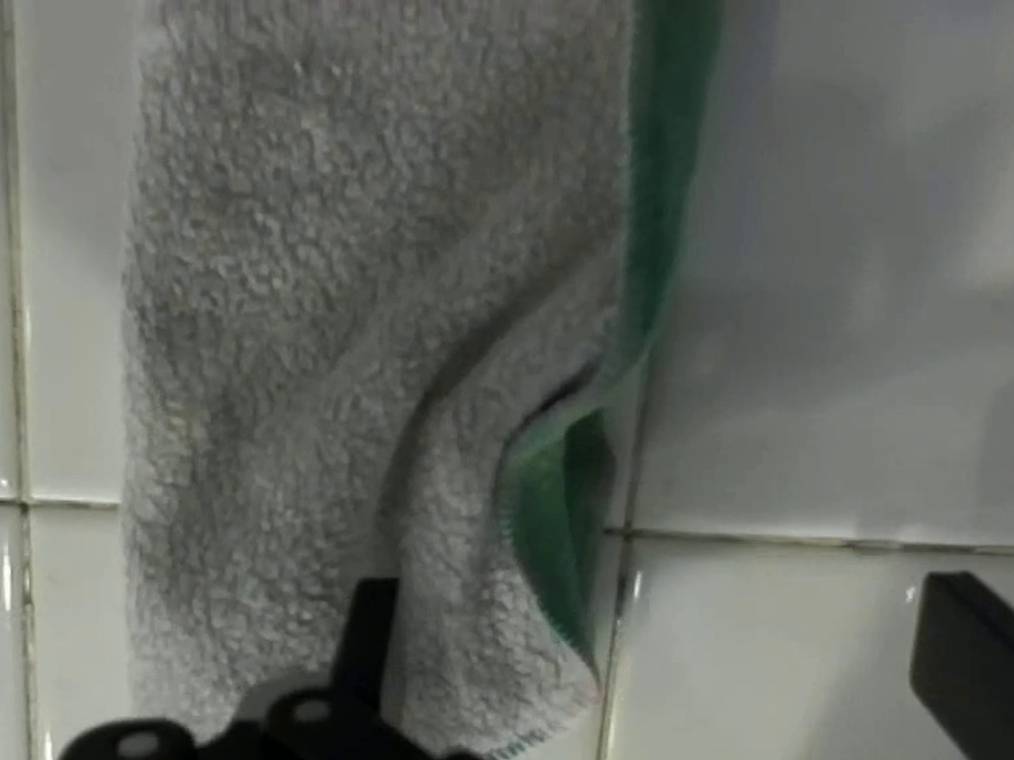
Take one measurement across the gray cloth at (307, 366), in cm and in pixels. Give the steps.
Real size ≈ 7.9 cm
Endpoints: (127, 361), (583, 376)
Apparent size = √((583 - 127)² + (376 - 361)²) = 456 px
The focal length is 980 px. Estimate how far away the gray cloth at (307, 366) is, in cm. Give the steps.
Distance = focal length × real size / apparent size = 980 × 7.9 / 456 = 17.0 cm
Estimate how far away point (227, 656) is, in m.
0.176
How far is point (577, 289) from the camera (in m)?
0.162
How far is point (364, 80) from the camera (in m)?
0.164
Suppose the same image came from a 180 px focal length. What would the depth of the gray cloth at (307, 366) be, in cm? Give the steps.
Distance = focal length × real size / apparent size = 180 × 7.9 / 456 = 3.1 cm
